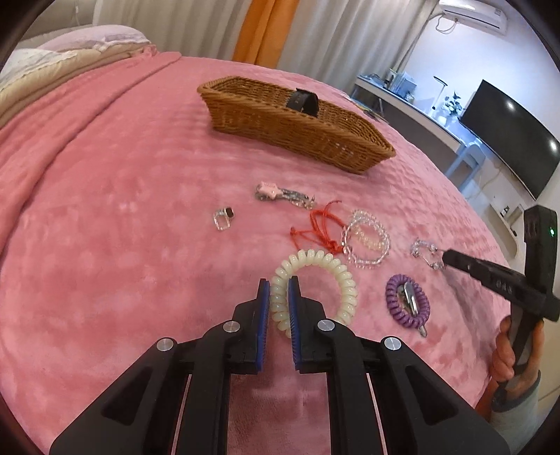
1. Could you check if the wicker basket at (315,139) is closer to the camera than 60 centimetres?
yes
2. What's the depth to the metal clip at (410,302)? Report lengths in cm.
around 16.0 centimetres
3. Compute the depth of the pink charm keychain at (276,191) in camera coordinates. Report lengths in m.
around 0.201 metres
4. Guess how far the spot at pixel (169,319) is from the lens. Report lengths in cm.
around 10.5 centimetres
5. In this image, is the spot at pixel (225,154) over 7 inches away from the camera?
yes
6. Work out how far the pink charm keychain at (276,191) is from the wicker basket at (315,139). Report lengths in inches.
around 4.6 inches
